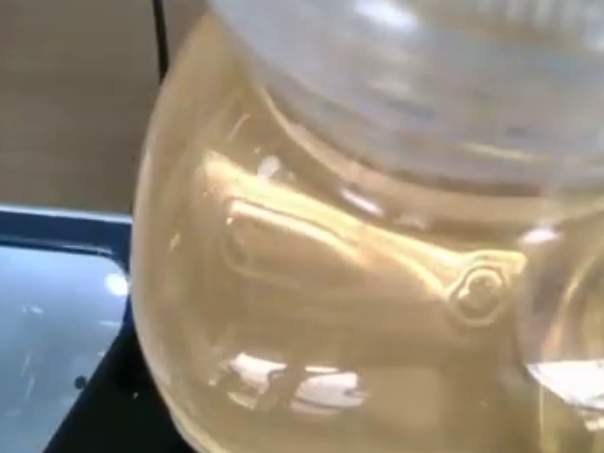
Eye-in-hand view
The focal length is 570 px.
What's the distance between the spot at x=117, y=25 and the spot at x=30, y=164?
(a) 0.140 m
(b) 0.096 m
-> (b) 0.096 m
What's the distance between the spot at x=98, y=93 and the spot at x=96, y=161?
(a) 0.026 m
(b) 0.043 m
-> (b) 0.043 m
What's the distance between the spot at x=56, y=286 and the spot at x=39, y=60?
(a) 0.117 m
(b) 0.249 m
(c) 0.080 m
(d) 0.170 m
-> (d) 0.170 m
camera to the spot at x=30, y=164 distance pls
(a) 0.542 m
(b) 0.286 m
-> (b) 0.286 m
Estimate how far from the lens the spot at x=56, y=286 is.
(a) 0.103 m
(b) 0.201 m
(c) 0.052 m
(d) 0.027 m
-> (b) 0.201 m
